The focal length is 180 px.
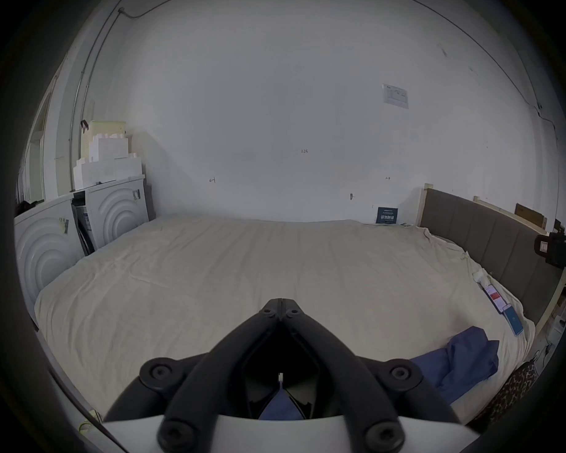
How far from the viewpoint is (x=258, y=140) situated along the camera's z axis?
104.9cm

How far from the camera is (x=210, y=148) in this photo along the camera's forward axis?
1.08m

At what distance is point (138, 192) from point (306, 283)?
1346 mm

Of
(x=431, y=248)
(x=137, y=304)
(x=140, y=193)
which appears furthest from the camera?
(x=140, y=193)

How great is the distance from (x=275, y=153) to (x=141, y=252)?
0.96 meters

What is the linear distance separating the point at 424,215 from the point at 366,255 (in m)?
0.75

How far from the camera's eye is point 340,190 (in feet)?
3.69

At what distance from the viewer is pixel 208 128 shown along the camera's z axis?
1.03m

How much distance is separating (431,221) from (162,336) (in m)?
1.46

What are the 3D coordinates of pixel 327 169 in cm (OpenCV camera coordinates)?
(29.6, -37.8, 108.5)

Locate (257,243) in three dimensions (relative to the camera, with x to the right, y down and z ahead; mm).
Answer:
(-120, 79, 799)

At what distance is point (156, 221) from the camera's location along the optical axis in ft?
3.38

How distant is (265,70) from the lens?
86.8 cm

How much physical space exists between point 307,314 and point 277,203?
864 millimetres

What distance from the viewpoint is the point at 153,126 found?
40.24 inches

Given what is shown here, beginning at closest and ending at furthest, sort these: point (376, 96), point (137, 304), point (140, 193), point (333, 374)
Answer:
point (333, 374) → point (137, 304) → point (376, 96) → point (140, 193)

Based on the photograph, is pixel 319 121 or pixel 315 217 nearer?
pixel 319 121

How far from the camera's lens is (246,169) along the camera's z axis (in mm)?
1120

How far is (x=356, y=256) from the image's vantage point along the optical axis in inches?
27.11

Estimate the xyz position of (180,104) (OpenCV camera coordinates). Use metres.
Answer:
(-0.779, -0.924, 0.962)

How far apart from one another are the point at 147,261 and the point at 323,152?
3.747 ft

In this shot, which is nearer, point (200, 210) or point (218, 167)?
point (218, 167)

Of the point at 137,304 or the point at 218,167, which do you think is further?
the point at 218,167
